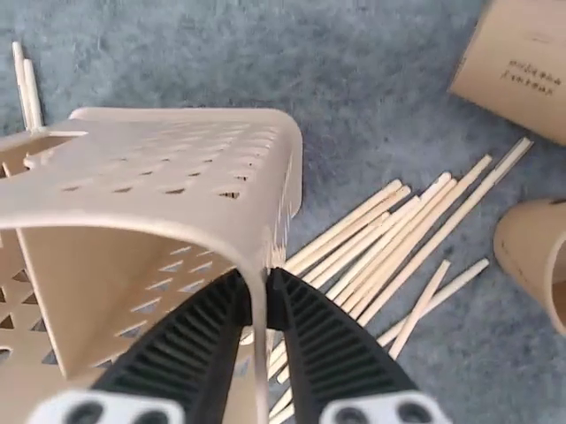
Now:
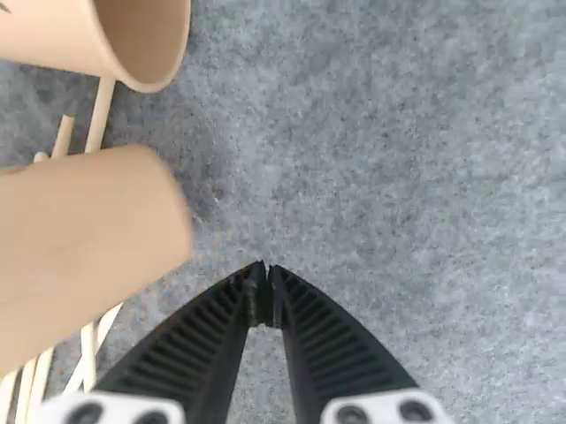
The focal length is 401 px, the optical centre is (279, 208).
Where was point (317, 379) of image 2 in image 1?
on the gripper
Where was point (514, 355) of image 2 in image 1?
out of view
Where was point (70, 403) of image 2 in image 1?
on the gripper
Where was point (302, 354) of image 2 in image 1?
on the gripper
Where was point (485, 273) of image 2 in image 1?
out of view
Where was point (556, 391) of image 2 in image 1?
out of view
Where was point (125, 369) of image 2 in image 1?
on the gripper
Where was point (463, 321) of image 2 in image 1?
out of view
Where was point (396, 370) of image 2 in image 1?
on the gripper
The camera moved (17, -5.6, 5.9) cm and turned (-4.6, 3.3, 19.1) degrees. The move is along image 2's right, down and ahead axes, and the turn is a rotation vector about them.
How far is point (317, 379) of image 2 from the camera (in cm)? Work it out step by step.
In image 1: it moves with the camera, so can't triangulate
Depth by eye ≈ 8.5 cm
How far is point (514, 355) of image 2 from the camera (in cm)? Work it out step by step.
In image 1: out of view, so can't triangulate
Depth by eye ≈ 20.6 cm
